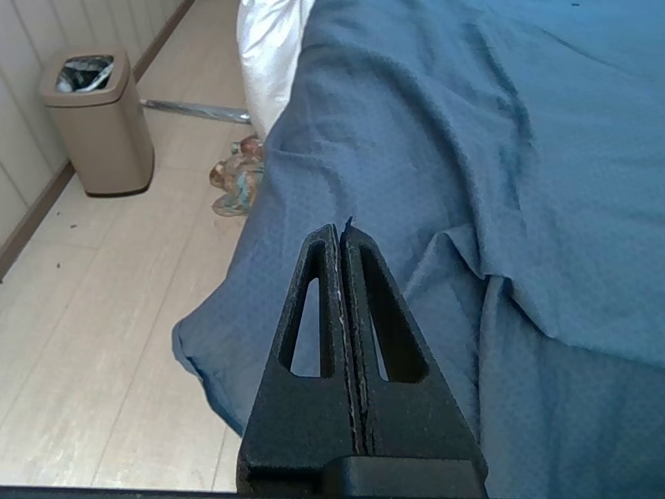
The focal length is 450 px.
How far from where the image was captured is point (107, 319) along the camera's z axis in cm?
101.8

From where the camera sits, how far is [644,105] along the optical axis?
45.3cm

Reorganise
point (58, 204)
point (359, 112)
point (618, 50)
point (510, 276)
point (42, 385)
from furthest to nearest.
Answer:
point (58, 204) → point (42, 385) → point (618, 50) → point (359, 112) → point (510, 276)

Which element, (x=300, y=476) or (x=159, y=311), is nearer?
(x=300, y=476)

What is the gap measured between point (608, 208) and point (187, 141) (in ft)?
4.474

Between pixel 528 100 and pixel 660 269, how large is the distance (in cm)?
18.7

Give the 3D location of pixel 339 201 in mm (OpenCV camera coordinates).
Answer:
(4, -36, 344)

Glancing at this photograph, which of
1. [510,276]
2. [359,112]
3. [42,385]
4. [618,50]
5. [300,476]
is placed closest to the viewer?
[300,476]

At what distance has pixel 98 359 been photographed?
3.119 feet

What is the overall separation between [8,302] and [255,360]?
0.998 m

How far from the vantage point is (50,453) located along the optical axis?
2.682 ft

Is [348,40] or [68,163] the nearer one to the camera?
[348,40]

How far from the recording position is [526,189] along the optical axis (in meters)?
0.346

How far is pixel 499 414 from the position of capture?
0.301 m

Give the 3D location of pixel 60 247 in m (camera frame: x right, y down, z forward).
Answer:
(-0.738, -0.005, 1.161)

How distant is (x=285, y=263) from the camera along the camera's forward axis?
0.339 m

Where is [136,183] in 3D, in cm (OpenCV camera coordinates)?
(-55.9, -18.8, 123.8)

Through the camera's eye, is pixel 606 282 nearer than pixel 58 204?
Yes

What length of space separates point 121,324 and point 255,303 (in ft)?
2.651

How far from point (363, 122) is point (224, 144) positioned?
1174 millimetres

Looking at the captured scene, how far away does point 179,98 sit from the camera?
1581 mm

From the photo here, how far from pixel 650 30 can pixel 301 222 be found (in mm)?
509

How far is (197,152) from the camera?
144.0 cm
